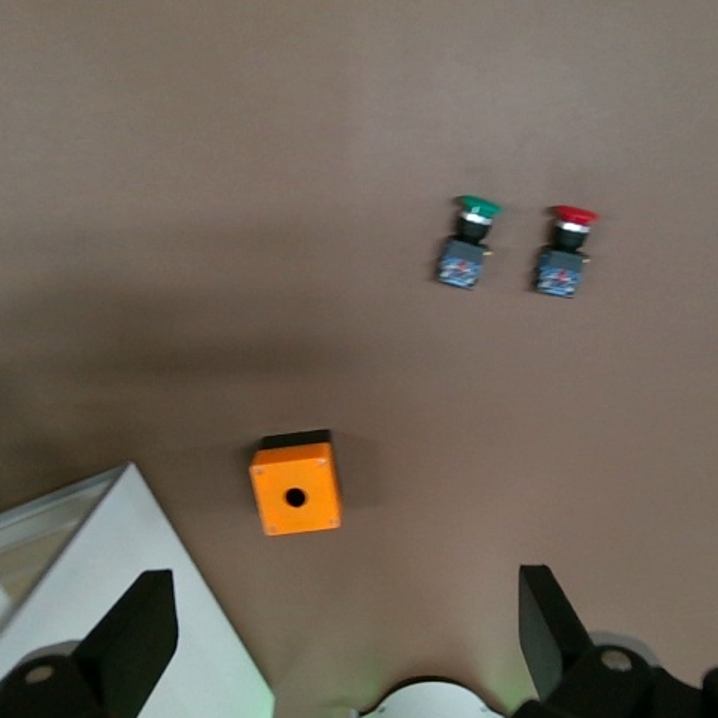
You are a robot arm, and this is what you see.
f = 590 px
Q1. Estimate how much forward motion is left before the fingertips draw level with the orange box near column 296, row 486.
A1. Approx. 38.3 centimetres.

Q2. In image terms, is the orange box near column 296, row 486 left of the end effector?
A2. Yes.

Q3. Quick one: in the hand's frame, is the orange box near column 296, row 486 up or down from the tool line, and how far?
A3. Down by 10.1 centimetres.

